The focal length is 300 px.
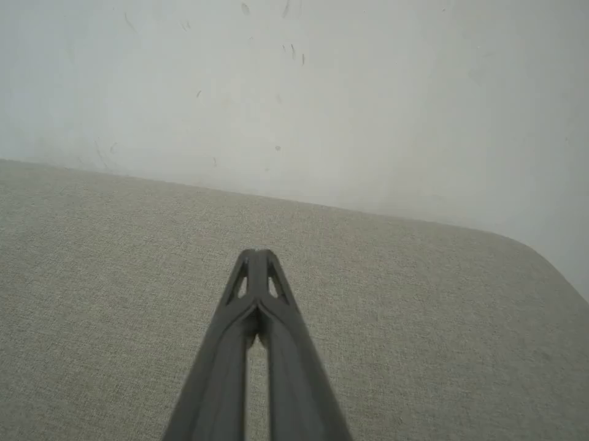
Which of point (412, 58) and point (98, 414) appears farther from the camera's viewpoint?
point (412, 58)

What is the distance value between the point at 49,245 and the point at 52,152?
46.5 cm

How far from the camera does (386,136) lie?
1.779 feet

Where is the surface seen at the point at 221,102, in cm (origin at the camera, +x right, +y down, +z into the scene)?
(-13.2, -21.2, 53.1)

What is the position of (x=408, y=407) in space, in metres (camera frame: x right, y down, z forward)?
(0.084, 0.139, 0.234)

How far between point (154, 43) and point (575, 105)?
0.67 meters

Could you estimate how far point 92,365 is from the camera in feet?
0.69

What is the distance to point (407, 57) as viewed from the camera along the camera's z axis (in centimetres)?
47.1

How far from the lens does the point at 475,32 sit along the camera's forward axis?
1.466ft

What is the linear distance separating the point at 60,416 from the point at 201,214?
0.26m

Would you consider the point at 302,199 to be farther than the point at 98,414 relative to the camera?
Yes

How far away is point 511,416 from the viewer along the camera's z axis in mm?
242

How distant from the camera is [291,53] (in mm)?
480

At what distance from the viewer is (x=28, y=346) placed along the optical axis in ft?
0.70

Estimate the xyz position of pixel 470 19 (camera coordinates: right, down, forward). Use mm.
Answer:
(244, -280, 439)

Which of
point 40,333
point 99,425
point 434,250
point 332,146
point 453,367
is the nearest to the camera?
point 99,425

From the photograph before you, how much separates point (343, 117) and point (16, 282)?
50.0 cm

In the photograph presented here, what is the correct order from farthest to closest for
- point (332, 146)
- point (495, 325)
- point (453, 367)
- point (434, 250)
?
point (332, 146)
point (434, 250)
point (495, 325)
point (453, 367)

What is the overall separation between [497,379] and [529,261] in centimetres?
24.2

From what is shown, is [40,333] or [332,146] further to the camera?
[332,146]

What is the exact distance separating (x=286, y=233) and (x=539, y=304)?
0.969ft

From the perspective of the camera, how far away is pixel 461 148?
542 mm

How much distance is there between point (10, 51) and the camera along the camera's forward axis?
0.51 meters
